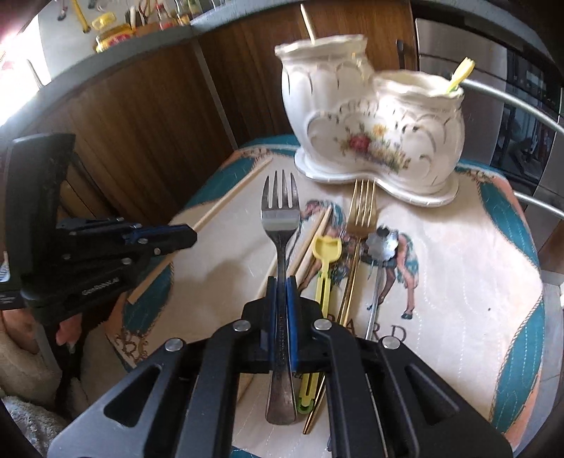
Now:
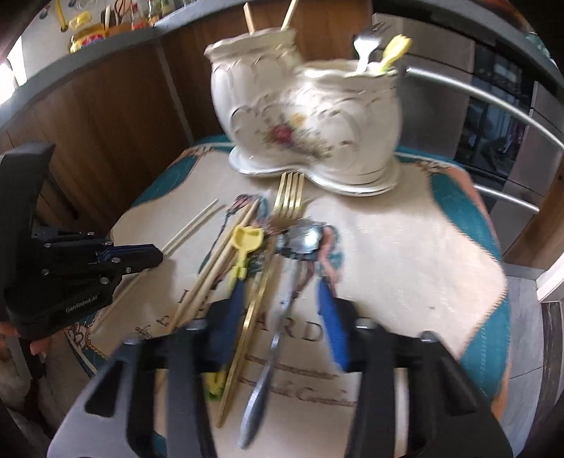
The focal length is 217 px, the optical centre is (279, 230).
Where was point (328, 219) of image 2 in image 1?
[401, 227]
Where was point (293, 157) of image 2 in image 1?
[365, 165]
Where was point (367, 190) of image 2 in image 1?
[434, 201]
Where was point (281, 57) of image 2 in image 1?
[358, 65]
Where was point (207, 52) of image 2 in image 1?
[280, 53]
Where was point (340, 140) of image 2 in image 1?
[419, 154]
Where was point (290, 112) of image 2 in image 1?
[370, 123]
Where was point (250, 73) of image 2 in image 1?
[332, 79]
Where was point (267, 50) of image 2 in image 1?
[344, 58]
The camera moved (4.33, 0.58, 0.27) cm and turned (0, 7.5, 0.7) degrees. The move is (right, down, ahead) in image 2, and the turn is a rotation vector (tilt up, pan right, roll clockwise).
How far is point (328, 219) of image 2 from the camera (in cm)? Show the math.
Same point in image 1: (401, 227)
Lens distortion: too large to triangulate
Depth by eye ≈ 18.4 cm
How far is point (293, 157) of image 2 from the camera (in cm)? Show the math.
Same point in image 1: (365, 165)
Lens distortion: too large to triangulate
Depth by eye ≈ 19.5 cm
